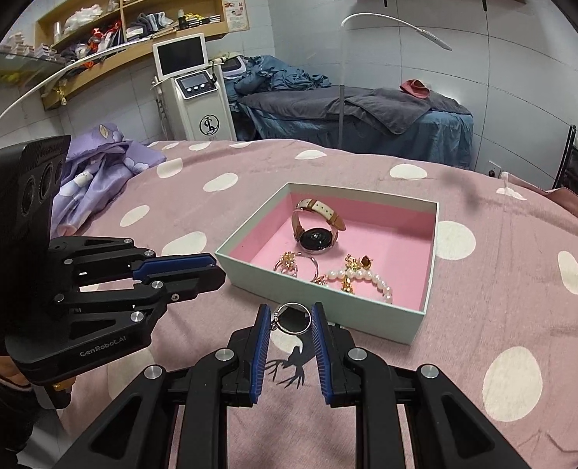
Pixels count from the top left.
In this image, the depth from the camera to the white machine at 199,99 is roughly 47.5 in.
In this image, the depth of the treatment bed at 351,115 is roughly 30.9 in.
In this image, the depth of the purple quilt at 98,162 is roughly 17.5 in.
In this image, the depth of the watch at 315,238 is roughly 10.9 in.
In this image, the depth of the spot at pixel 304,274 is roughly 9.9 in.
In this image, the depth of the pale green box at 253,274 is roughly 8.4 in.
